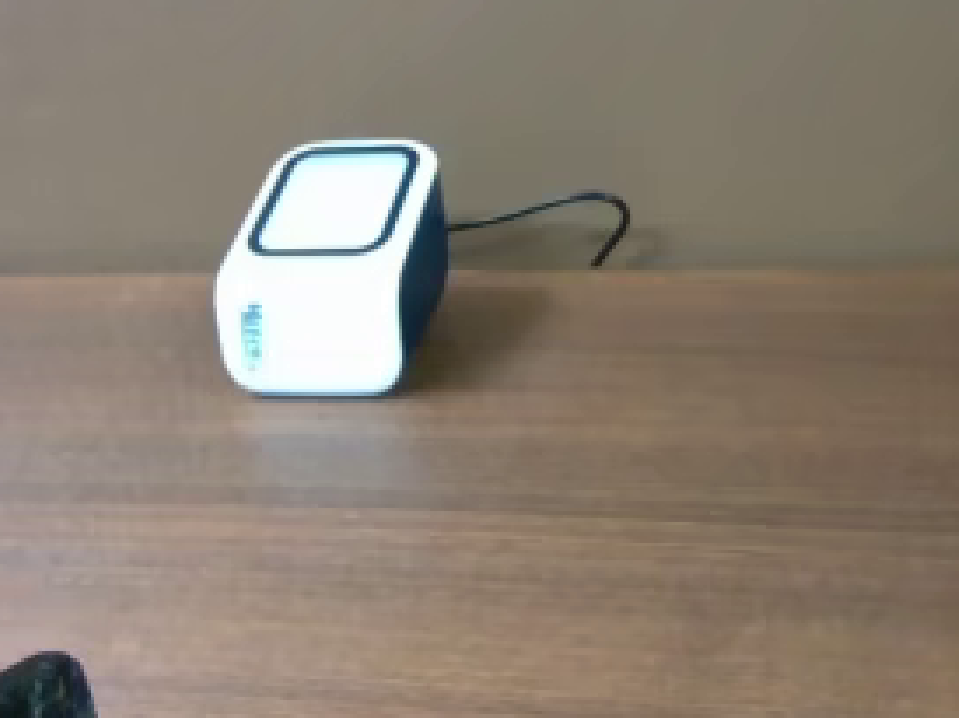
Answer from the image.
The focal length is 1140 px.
For the small white box-shaped scanner, the width is 10.3 centimeters.
The camera's distance to the small white box-shaped scanner comes out to 51.2 centimeters.
